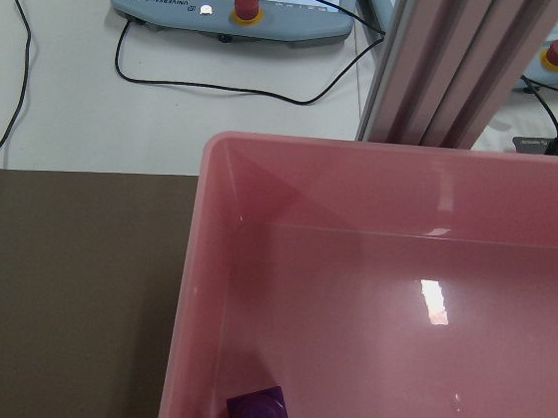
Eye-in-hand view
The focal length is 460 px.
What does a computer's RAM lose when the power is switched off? The data stored in it
Estimate the camera's range to point (455, 22). Measure in cm. Round it. 19 cm
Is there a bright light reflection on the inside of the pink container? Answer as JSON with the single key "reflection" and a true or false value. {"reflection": true}
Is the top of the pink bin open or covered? It's open
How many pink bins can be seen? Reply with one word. One
